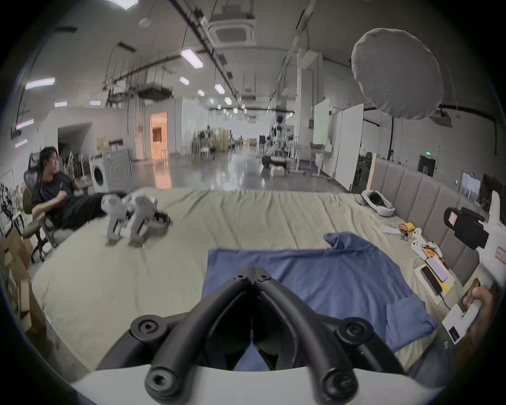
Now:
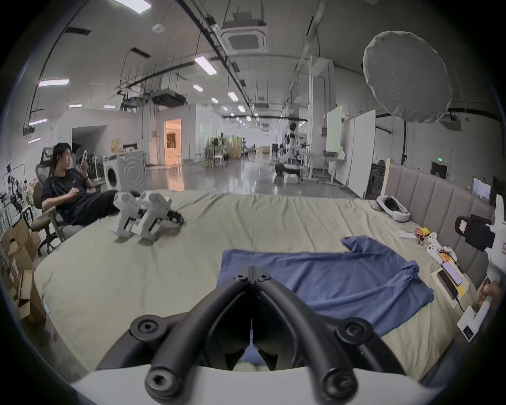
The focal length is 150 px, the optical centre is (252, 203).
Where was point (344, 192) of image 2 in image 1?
[331, 184]
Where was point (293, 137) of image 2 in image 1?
[280, 129]
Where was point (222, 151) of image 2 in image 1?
[209, 144]
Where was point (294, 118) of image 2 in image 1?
[281, 110]
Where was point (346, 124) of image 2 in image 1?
[334, 117]
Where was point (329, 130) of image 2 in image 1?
[316, 122]
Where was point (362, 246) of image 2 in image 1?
[344, 243]
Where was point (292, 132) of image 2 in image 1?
[279, 124]
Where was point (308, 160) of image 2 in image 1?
[295, 152]
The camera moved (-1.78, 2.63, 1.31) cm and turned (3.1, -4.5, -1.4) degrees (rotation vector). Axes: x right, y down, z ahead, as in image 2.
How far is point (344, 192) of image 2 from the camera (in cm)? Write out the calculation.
Same point in image 1: (331, 184)
Lens distortion: too large to triangulate
Estimated depth ≈ 295.5 cm
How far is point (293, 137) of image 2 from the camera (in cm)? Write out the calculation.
Same point in image 1: (280, 129)
Lens distortion: too large to triangulate
Estimated depth ≈ 368.9 cm
